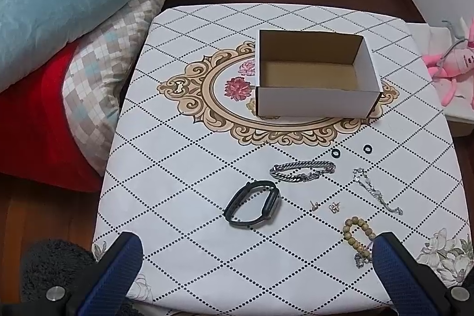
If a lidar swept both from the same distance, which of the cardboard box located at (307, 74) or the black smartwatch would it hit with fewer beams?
The black smartwatch
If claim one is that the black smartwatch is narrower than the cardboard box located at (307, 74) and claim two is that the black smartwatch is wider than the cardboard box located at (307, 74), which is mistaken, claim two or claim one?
Claim two
